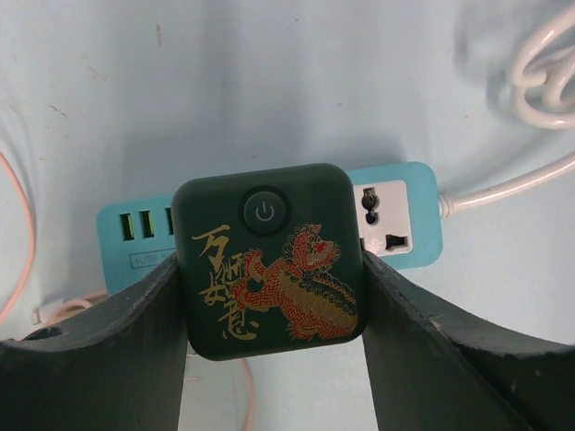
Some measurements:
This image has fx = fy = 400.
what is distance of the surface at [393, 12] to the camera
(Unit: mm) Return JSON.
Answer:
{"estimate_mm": 200}
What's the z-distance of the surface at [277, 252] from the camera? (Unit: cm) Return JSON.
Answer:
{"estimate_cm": 11.7}
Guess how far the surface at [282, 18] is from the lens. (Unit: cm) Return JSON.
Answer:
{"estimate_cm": 19.9}
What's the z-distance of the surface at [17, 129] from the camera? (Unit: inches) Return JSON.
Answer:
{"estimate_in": 8.0}
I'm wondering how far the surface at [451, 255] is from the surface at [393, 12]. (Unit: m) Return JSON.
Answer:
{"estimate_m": 0.128}
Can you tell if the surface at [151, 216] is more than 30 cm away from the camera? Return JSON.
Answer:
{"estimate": false}
